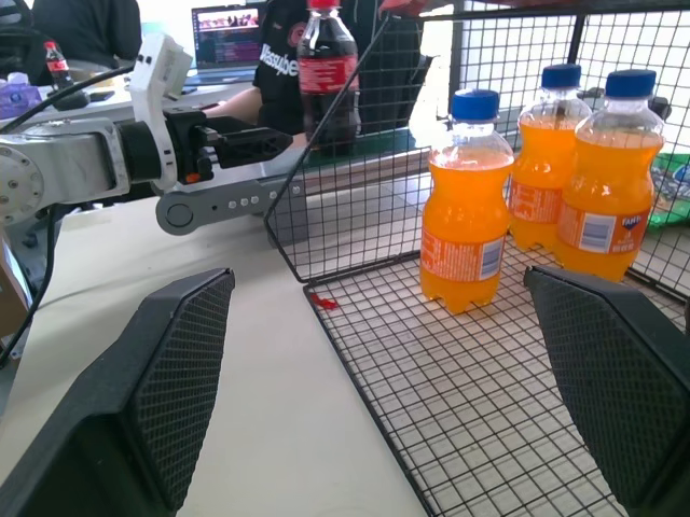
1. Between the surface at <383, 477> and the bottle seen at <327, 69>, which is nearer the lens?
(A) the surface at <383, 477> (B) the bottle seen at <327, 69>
(A) the surface at <383, 477>
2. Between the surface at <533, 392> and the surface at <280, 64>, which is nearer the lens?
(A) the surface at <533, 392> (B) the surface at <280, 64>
(A) the surface at <533, 392>
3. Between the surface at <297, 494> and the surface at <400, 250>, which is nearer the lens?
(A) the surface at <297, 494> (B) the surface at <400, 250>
(A) the surface at <297, 494>
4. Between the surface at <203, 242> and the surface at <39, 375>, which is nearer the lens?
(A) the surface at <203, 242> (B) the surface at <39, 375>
(B) the surface at <39, 375>
